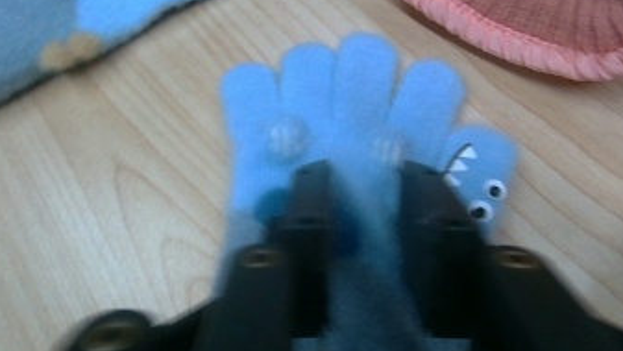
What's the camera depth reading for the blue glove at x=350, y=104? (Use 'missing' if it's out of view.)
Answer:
11 centimetres
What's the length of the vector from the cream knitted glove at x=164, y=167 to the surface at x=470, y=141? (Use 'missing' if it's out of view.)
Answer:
missing
